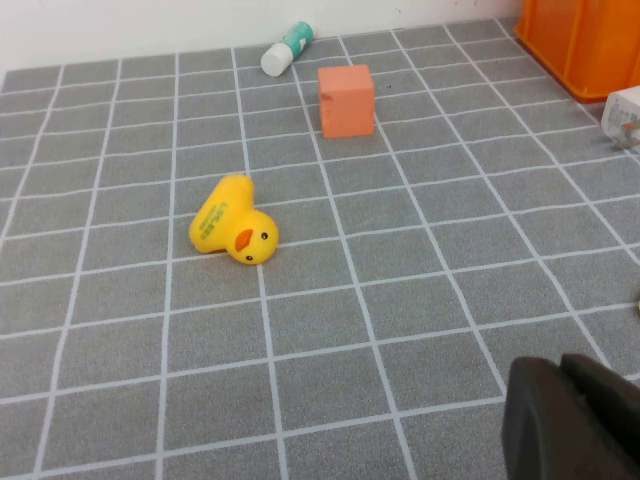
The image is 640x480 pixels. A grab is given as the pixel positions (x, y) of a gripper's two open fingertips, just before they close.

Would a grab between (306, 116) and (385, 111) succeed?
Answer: Yes

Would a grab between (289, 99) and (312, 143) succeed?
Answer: No

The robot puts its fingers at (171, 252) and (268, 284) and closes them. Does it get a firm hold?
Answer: No

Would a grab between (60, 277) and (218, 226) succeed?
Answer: No

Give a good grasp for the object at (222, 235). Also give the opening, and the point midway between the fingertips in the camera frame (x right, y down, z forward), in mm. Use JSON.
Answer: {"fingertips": [[173, 252], [295, 231]], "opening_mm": 68, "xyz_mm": [-45, -4, 335]}

